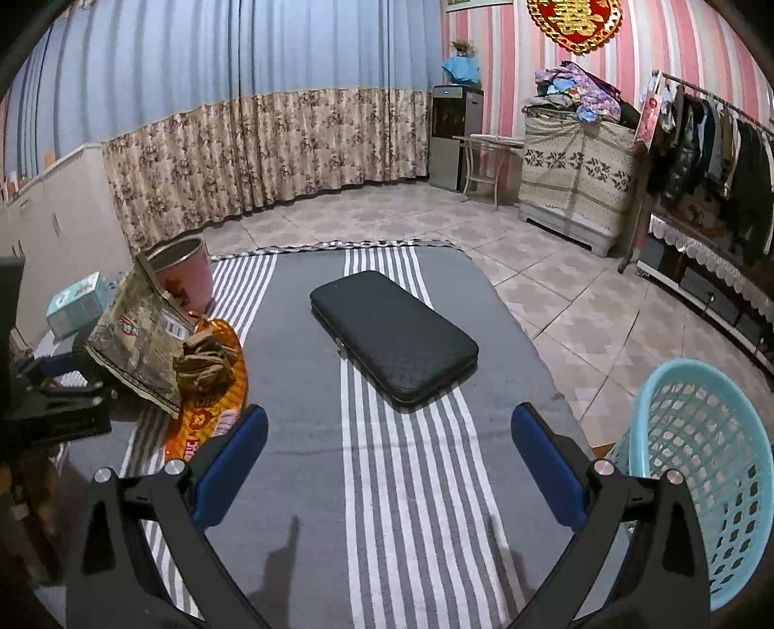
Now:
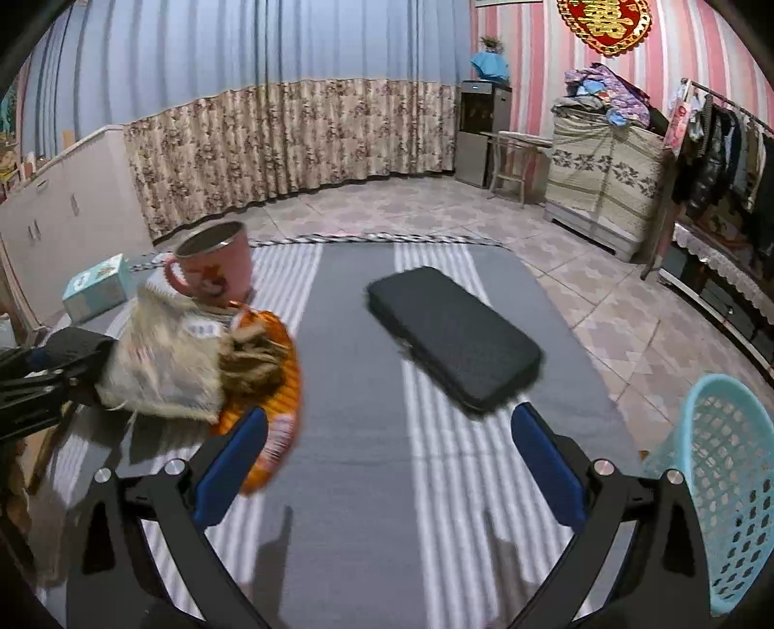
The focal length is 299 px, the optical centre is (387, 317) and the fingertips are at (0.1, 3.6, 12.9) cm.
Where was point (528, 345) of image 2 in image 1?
[464, 340]
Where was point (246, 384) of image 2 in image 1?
[197, 383]
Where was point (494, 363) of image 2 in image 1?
[425, 358]
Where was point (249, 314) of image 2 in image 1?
[204, 323]
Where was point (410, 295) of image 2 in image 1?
[350, 298]
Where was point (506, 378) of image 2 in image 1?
[436, 372]
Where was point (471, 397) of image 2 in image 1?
[397, 391]
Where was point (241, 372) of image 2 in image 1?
[193, 373]
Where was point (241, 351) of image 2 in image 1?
[192, 354]
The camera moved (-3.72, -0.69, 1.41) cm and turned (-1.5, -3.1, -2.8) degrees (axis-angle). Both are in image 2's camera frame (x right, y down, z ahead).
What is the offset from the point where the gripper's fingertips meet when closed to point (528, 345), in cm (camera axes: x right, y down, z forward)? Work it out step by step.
Same point in image 1: (464, 340)
Lens distortion: too large to triangulate
Estimated depth ~ 20.8 cm
Right of the camera ~ 10.6 cm
Down from the camera ~ 2.1 cm
From the fingertips = (right, down, depth) - fingertips = (10.6, 2.1, 20.8) - (0.1, 3.6, 12.9) = (10.5, -1.5, 7.9) cm
Between the fingers? no
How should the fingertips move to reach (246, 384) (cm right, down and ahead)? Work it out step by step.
Same point in image 1: (197, 383)
Lens distortion: too large to triangulate
Estimated depth ~ 17.5 cm
Right of the camera ~ -9.1 cm
Down from the camera ~ 4.4 cm
From the fingertips = (right, down, depth) - fingertips = (-9.1, 4.4, 17.5) - (0.1, 3.6, 12.9) = (-9.2, 0.8, 4.6) cm
Between the fingers? no
